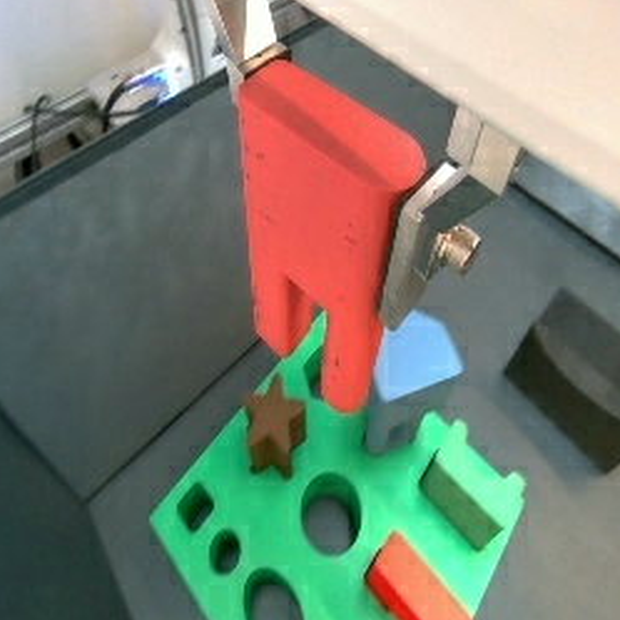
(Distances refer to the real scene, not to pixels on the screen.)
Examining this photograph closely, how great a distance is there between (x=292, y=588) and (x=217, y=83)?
0.411m

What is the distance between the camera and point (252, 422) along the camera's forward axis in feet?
1.084

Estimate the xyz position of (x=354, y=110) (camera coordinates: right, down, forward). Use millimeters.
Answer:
(15, -50, 131)

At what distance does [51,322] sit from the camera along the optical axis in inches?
14.01

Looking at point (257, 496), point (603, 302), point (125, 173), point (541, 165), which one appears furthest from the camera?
point (541, 165)

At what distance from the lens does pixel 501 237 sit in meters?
0.551

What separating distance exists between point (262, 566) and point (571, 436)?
0.334 metres

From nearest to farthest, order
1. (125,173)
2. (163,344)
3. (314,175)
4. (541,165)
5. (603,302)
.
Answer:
1. (314,175)
2. (125,173)
3. (163,344)
4. (603,302)
5. (541,165)

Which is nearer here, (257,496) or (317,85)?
(317,85)

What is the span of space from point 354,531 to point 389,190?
0.311m

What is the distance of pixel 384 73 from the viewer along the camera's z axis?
53.7 centimetres

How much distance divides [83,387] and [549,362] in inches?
18.19

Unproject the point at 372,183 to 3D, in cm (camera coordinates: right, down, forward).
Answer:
(1.8, -2.8, 11.6)

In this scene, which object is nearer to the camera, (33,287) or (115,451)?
(33,287)

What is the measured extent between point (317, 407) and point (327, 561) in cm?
10.4

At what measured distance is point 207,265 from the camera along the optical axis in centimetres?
42.8

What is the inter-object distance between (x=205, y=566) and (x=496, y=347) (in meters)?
0.366

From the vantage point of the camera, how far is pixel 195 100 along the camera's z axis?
451mm

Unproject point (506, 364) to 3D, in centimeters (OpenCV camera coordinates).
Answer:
(23.0, 4.8, 45.8)

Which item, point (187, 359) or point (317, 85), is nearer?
point (317, 85)

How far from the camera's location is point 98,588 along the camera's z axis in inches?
12.90

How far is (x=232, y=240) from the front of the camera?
441 mm

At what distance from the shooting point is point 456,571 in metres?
0.313
